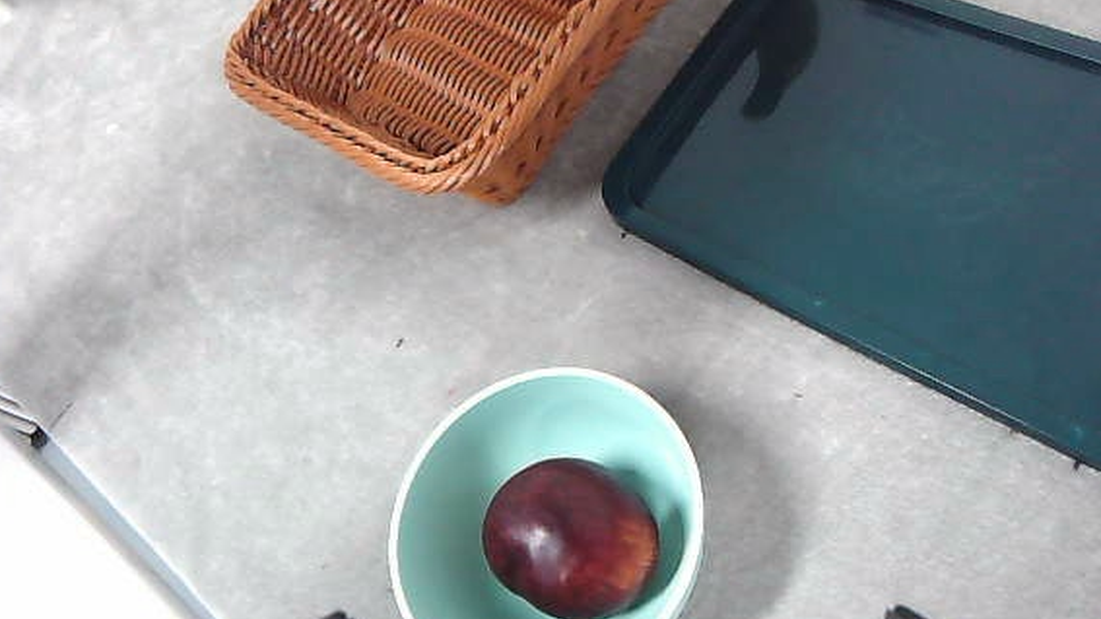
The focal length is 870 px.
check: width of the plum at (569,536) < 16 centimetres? Yes.
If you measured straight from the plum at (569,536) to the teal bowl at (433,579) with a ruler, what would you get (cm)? 6.6 centimetres.
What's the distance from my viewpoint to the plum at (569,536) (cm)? 30.4 centimetres.
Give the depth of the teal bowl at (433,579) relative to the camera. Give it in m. 0.337 metres.
